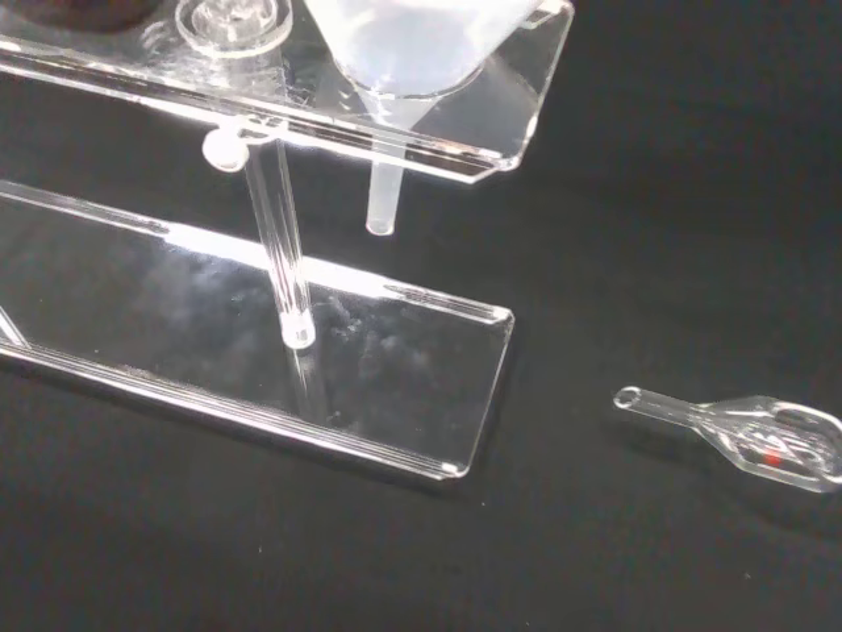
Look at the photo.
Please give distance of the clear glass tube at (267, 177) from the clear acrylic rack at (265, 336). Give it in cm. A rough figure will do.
12 centimetres
